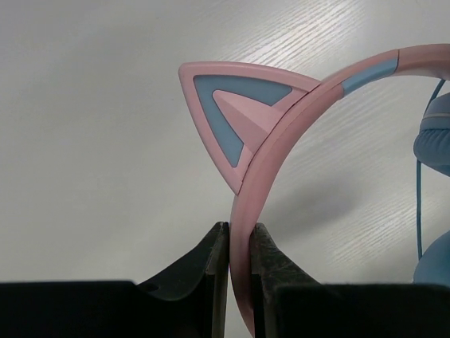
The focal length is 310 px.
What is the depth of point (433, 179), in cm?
31.4
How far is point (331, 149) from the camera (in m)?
0.314
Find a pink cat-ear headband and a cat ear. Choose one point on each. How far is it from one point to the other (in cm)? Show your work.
Pink cat-ear headband: pixel (252, 110), depth ≈ 11.7 cm
Cat ear: pixel (236, 101), depth ≈ 11.6 cm
Offset in the image plane ≈ 0.7 cm
Depth offset = 11.7 - 11.6 = 0.1 cm
Straight-line distance = √(offset in the image plane² + depth offset²) = √(0.7² + 0.1²) = 0.7 cm
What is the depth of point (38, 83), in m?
0.312
